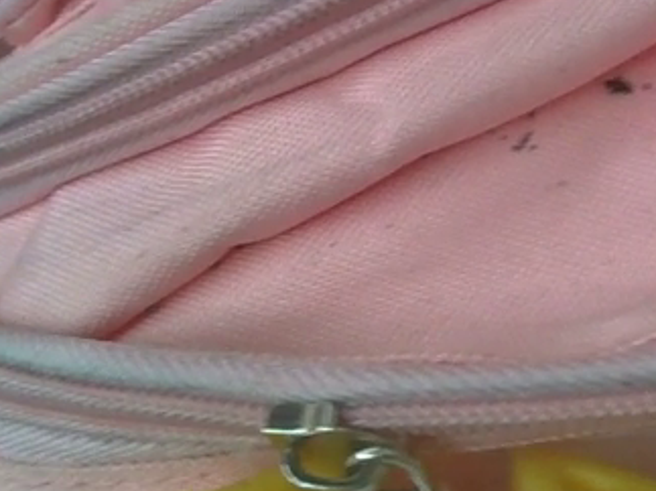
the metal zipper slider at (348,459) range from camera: 85 mm.
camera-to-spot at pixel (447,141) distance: 93 mm.
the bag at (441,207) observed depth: 95 mm.
